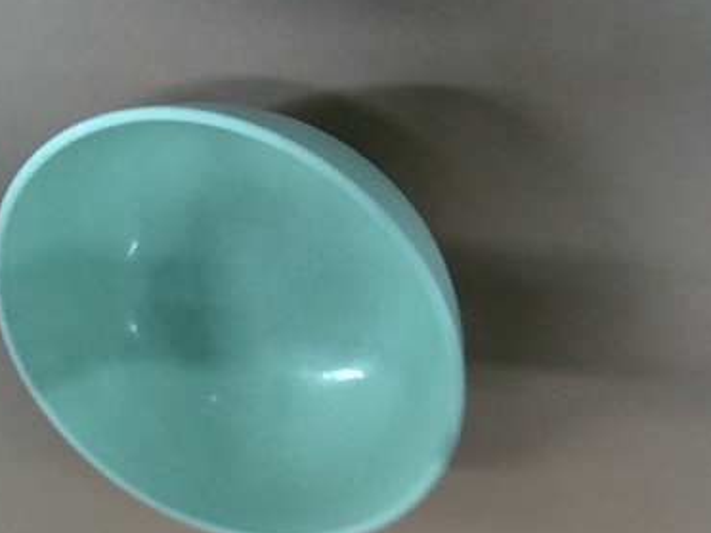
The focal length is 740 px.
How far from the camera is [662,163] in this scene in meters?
0.198

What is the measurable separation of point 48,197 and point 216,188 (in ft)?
0.161

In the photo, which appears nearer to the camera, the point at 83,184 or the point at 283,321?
the point at 83,184

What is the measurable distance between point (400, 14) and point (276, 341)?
11.5cm

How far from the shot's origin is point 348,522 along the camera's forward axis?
0.219 m

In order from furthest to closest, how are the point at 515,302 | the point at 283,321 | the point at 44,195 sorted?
the point at 283,321 → the point at 515,302 → the point at 44,195

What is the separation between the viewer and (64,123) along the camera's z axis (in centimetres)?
25.2

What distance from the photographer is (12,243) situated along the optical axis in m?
0.214

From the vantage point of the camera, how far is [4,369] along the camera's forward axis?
0.312 meters

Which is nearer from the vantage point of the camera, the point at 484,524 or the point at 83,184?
the point at 83,184

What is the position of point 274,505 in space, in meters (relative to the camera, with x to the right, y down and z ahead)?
(-0.026, 0.078, 0.241)

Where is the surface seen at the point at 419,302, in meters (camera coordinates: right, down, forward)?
(0.019, 0.011, 0.221)

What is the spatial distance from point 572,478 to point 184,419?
13.7 centimetres

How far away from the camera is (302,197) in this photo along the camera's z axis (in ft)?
0.753

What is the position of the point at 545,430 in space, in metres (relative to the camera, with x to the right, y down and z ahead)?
(0.065, 0.056, 0.246)

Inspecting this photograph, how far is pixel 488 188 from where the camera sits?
0.217 m

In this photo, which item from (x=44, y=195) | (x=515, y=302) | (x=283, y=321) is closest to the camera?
(x=44, y=195)

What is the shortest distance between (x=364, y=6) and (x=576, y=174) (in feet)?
0.246

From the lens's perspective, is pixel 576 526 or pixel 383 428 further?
pixel 576 526

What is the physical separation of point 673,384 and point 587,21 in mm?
114

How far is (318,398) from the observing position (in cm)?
25.3

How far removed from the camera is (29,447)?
33.1 centimetres
